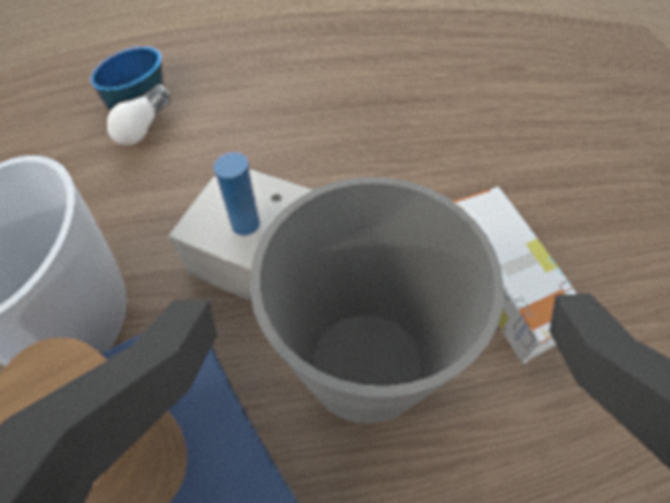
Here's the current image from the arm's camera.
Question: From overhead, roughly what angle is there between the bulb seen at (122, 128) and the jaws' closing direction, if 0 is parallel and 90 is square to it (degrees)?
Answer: approximately 62°

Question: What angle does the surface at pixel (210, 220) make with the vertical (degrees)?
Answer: approximately 90°

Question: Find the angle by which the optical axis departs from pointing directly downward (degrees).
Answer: approximately 34°

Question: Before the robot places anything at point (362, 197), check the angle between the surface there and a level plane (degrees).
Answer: approximately 82°

